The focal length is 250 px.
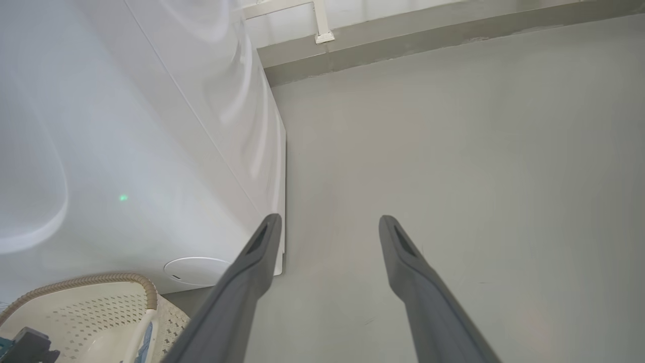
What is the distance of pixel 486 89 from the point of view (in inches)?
24.42

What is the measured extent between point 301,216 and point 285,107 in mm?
440

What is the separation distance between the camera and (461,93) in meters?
0.633

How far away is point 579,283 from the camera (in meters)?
0.297

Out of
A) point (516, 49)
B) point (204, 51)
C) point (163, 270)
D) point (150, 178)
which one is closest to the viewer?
point (150, 178)

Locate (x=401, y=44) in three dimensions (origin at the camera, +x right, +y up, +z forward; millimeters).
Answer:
(260, 470, 824)

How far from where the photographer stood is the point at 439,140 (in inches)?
20.95

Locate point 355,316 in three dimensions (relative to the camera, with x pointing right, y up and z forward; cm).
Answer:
(4.2, -18.5, 33.6)

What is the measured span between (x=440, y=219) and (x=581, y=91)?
1.643 feet

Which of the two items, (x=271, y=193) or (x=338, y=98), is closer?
(x=271, y=193)

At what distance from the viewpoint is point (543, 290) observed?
0.303m

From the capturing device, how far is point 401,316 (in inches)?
12.68

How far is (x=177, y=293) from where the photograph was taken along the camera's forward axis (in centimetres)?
39.5

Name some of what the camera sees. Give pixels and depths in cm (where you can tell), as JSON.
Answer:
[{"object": "white wall", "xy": [403, 10]}, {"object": "darker grey skirting band", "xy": [454, 38]}, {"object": "thin white upright strip", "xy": [319, 20], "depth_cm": 82.5}]

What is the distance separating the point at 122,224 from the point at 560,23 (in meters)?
1.273

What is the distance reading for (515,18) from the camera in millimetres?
779

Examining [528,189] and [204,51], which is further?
[528,189]

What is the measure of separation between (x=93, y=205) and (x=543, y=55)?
1.039m
